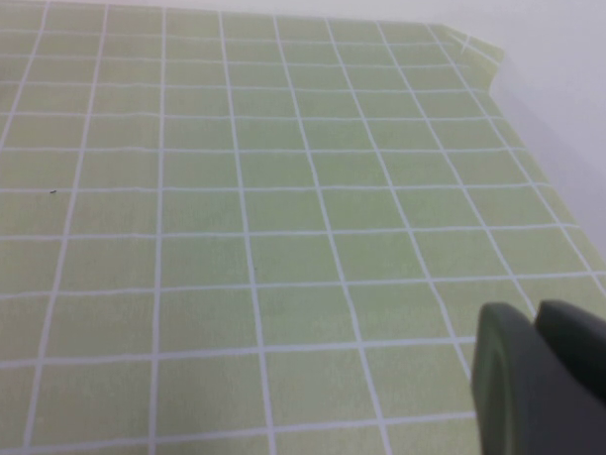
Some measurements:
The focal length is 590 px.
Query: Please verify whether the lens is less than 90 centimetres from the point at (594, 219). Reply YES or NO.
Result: YES
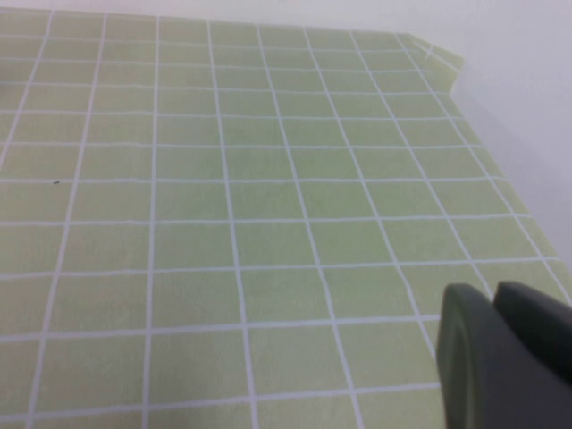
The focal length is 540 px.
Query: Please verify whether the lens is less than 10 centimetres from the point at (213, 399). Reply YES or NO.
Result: NO
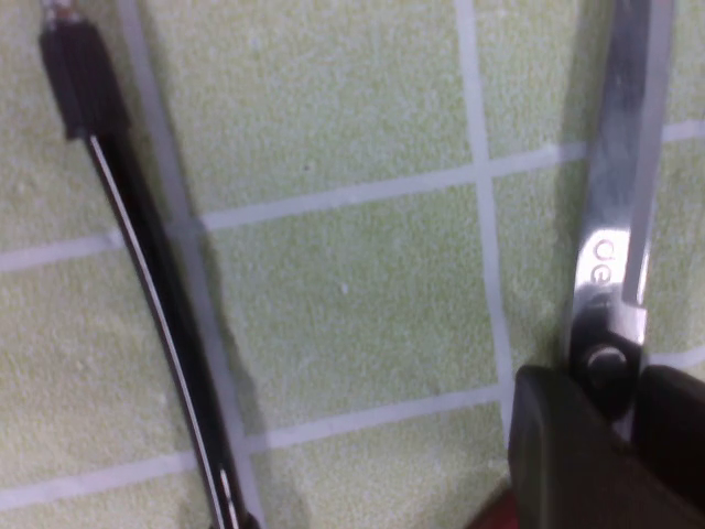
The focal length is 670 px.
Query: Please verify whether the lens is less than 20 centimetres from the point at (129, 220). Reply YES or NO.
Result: YES
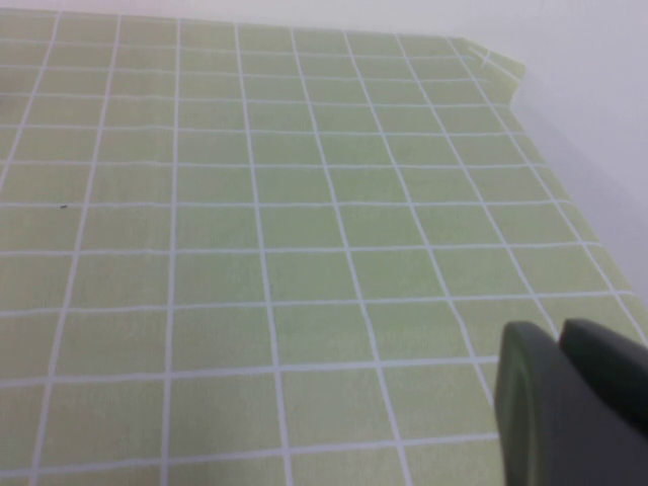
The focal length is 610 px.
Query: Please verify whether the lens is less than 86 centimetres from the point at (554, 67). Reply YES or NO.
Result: YES
